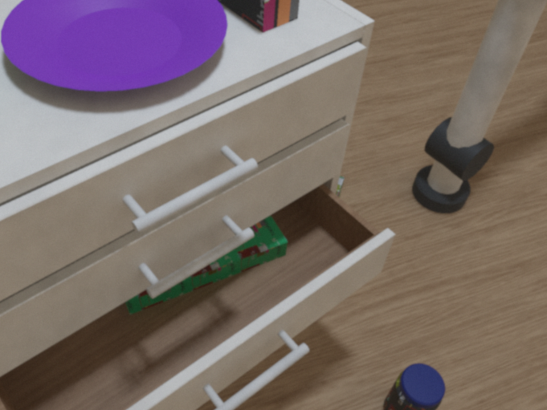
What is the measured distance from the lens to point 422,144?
115.7 cm

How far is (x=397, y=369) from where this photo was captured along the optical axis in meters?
0.82

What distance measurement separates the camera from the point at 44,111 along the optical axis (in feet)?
1.34

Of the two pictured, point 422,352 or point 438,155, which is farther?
point 438,155

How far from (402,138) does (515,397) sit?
570 millimetres

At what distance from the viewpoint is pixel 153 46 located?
46.9 cm

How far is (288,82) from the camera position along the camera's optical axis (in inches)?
18.78

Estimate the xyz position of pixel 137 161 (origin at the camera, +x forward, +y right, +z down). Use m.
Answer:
(0.411, -0.105, -0.033)

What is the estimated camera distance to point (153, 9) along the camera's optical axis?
507mm

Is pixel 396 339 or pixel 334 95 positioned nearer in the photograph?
pixel 334 95

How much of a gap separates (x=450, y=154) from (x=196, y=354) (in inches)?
23.01

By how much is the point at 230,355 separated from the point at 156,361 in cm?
11.1

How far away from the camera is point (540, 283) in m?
0.94

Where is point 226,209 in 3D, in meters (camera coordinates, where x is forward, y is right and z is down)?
(0.537, -0.048, 0.005)

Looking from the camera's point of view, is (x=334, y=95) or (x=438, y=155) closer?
(x=334, y=95)

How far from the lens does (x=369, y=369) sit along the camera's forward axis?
32.00 inches

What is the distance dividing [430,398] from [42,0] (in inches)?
24.70

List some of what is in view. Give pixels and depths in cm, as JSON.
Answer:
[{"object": "plate", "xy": [113, 30], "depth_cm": 48.1}, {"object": "jar", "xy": [414, 397], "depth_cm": 68.0}]
